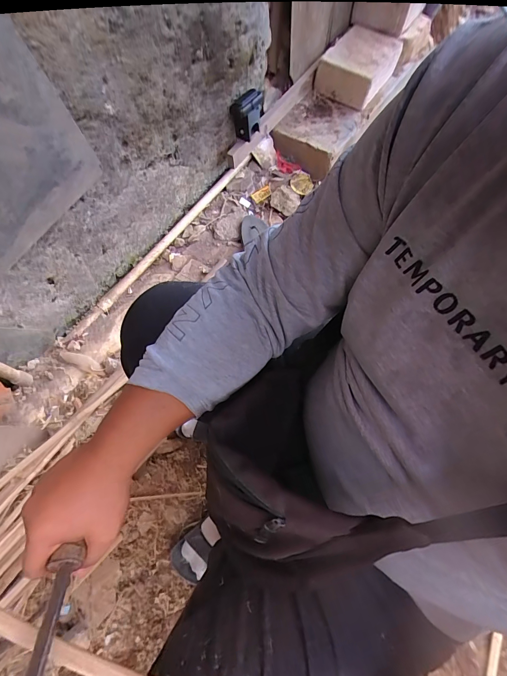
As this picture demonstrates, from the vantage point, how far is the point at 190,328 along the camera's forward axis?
1.057ft

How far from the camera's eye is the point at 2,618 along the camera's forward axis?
10.60 inches

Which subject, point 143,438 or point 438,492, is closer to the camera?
point 438,492

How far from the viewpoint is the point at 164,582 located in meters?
0.628

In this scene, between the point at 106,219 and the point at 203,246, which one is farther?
the point at 203,246

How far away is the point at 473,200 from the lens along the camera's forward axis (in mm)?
192

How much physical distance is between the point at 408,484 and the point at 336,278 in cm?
17.7

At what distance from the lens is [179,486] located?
2.286 feet

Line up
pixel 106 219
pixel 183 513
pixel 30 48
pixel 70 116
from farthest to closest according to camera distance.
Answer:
pixel 106 219 → pixel 183 513 → pixel 70 116 → pixel 30 48

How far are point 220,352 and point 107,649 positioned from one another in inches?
25.68

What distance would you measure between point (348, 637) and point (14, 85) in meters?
0.814

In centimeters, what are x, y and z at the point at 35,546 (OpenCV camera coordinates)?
(-19.5, 18.7, 28.6)

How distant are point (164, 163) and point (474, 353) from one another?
2.889ft

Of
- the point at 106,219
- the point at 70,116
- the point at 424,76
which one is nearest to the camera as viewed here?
the point at 424,76

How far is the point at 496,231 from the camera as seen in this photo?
0.186 meters

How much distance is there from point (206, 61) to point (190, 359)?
0.948 meters

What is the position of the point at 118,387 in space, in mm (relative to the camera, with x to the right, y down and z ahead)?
(-317, 117, 749)

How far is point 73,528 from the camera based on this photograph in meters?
0.295

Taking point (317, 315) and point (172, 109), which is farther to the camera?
point (172, 109)

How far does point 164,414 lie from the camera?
1.067ft

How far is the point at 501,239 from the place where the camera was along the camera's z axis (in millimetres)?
184

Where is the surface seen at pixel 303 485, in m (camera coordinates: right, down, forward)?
(0.055, 0.161, 0.347)

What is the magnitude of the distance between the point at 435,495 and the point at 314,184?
109.7 centimetres
